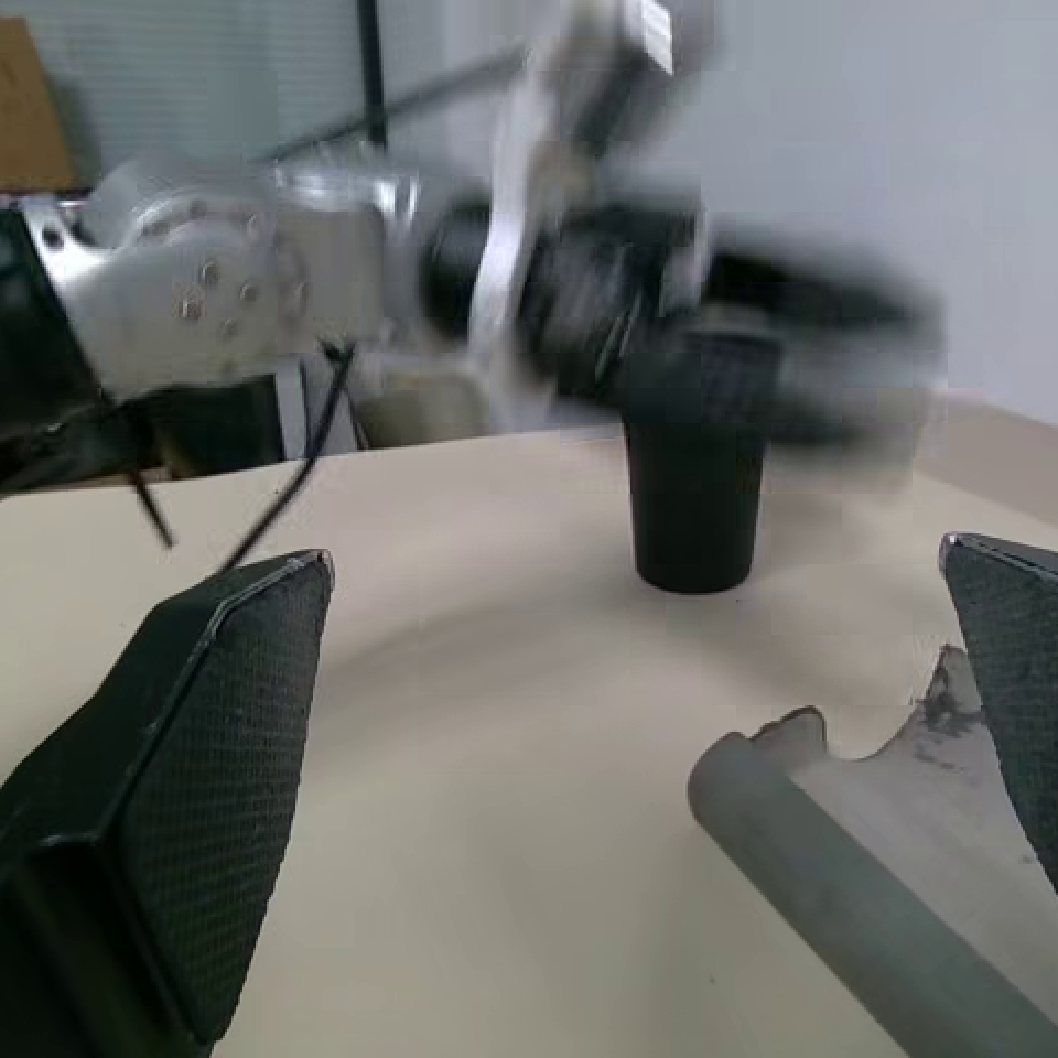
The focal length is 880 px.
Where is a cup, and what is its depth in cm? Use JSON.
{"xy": [697, 483], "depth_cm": 40.0}
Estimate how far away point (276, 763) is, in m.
0.082
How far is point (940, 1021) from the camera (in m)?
0.200
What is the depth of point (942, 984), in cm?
20.0
